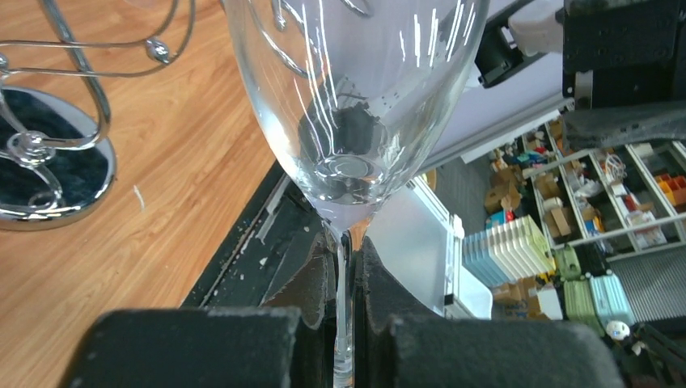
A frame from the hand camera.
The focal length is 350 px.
> How far off is the spot at (104, 129) from whoever took this picture? A rough figure will do. Tell me briefly.
The camera is 29 centimetres from the spot at (104, 129).
> Which sits in front relative to the camera, the spot at (442, 192) or the spot at (385, 276)? Tell me briefly.
Going with the spot at (385, 276).
> How far is the spot at (615, 313) from where the picture was taken? A rough figure will do. Tell me briefly.
Approximately 299 centimetres.
> Between the spot at (103, 285) and the spot at (229, 115), which is at greater depth? Tell me briefly.
The spot at (229, 115) is deeper.
> 60 centimetres: is the spot at (37, 212) farther than that from the camera? True or false?
false
> The spot at (103, 285) from the spot at (615, 313), distance? A rough figure will do. Tell me briefly.
378 centimetres or so.
> Please estimate how far the spot at (442, 192) lies from the spot at (37, 212). A rough figure will do. Tell me briefly.
Around 328 centimetres, point to point.
